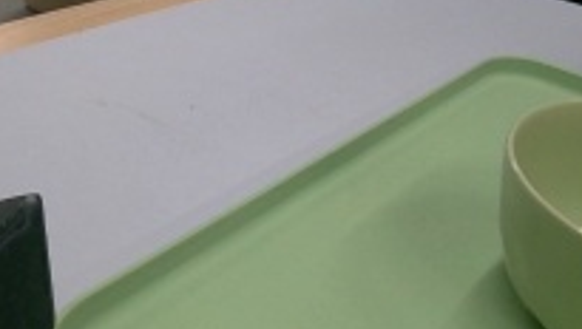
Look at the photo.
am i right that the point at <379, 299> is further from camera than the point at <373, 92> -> Nope.
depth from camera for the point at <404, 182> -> Roughly 307 mm.
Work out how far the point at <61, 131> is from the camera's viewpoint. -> Roughly 317 mm.
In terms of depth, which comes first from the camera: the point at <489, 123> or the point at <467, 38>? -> The point at <489, 123>.
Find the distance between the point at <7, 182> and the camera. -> Roughly 276 mm.
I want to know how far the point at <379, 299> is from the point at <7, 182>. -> Roughly 175 mm.
